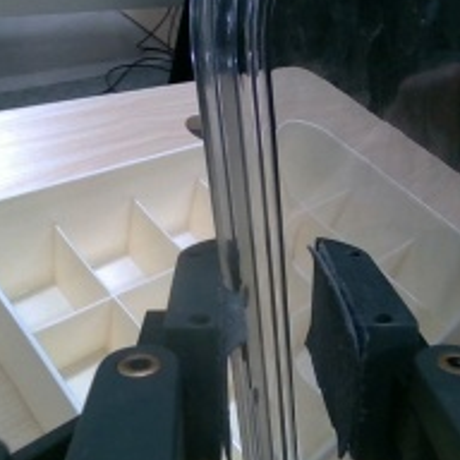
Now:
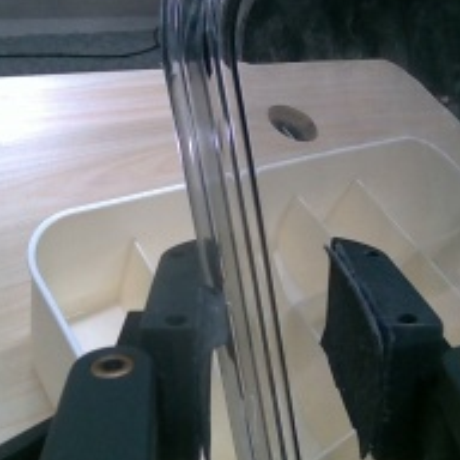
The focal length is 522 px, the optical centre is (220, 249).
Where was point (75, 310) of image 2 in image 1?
[16, 291]
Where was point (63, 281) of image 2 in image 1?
[1, 267]
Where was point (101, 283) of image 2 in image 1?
[35, 266]
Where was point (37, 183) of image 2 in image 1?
out of view
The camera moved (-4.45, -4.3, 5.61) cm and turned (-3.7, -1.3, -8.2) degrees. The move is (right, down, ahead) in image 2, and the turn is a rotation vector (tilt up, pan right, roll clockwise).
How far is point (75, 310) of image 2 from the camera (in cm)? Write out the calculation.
Match in image 1: (16, 291)
Lens distortion: small
Corrected for the turn = (16, 291) rotated by (3.7, 1.3, 8.2) degrees = (28, 229)
Parallax in y = 229 − 310 = -81 px
Pixels from centre = 229 − 249 = -20 px
Depth = (focal length × move down − pixels from centre × move ahead) ÷ parallax = (522 × (-4.3) − (-20) × 5.61) ÷ (-81) = (-2244.6 − (-112.2)) ÷ (-81) = -2132.4 ÷ (-81) = 26.3 cm
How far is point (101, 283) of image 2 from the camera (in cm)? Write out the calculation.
Match in image 1: (35, 266)
Lens distortion: small
Corrected for the turn = (35, 266) rotated by (3.7, 1.3, 8.2) degrees = (50, 207)
Parallax in y = 207 − 283 = -76 px
Pixels from centre = 207 − 249 = -42 px
Depth = (focal length × move down − pixels from centre × move ahead) ÷ parallax = (522 × (-4.3) − (-42) × 5.61) ÷ (-76) = (-2244.6 − (-235.62)) ÷ (-76) = -2008.98 ÷ (-76) = 26.4 cm
